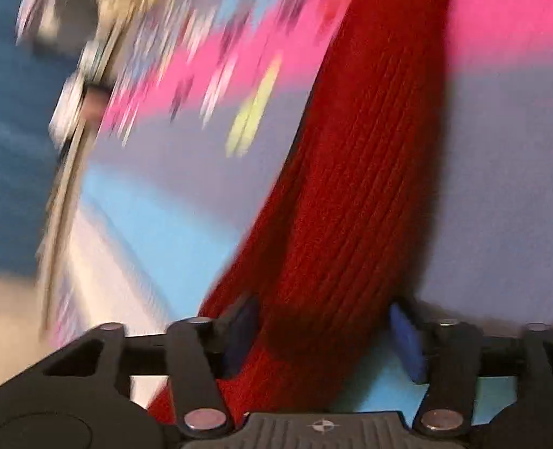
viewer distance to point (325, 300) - 14.8 cm
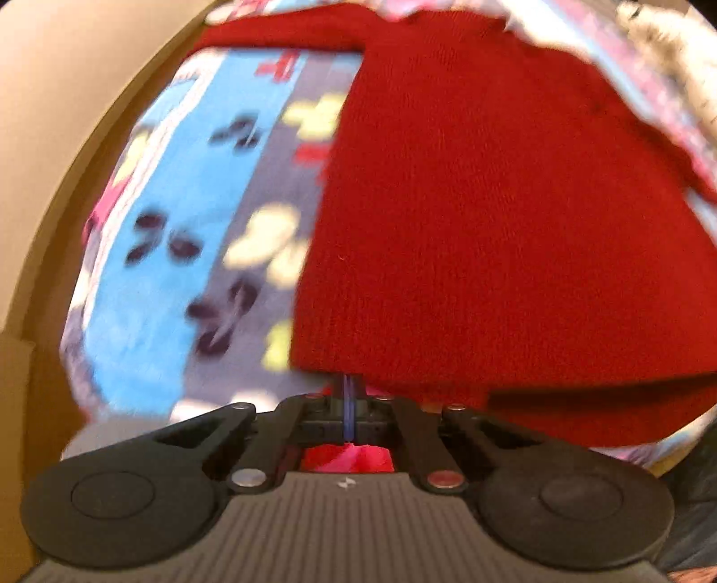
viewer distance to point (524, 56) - 34.1 cm
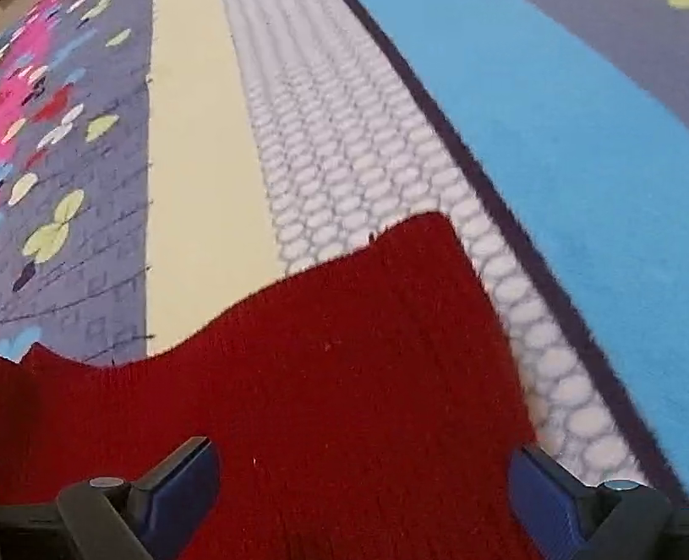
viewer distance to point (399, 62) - 40.8 cm
